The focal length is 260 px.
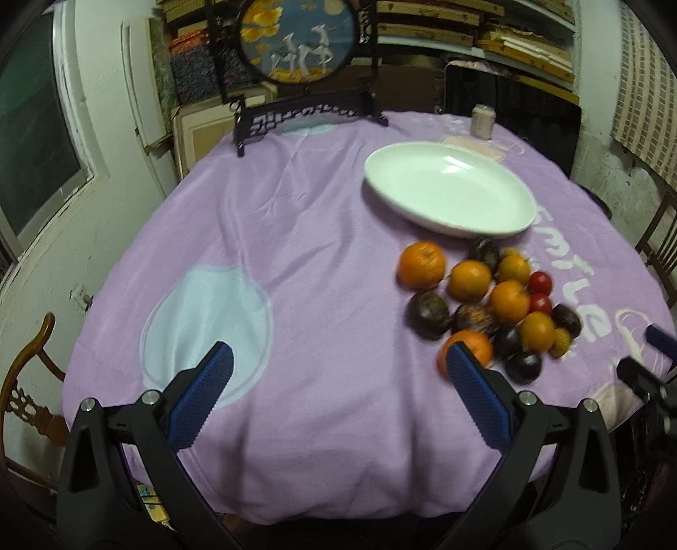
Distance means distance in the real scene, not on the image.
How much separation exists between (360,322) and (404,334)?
37mm

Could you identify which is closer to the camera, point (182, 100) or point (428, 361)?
point (428, 361)

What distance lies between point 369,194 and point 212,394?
31.7 cm

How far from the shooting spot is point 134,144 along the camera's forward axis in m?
0.92

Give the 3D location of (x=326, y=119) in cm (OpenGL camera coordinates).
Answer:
(-3.3, 39.6, -60.7)

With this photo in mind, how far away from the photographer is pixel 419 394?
0.16 meters

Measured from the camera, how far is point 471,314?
190 mm

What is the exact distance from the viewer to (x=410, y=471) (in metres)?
0.12

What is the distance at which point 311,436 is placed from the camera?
14.4 cm

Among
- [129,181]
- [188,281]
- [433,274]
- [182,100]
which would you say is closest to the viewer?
[433,274]

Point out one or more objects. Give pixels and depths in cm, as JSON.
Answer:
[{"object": "tabletop", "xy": [296, 262], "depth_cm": 25.9}]

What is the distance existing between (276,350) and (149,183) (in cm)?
145.2

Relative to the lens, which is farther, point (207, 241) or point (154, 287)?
point (207, 241)

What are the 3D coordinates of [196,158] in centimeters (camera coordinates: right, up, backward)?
(-82.3, 64.1, -124.4)

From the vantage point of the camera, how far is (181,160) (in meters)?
1.24

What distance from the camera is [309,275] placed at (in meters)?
0.25

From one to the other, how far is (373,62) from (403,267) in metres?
0.62

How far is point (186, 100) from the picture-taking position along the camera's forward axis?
44.54 inches
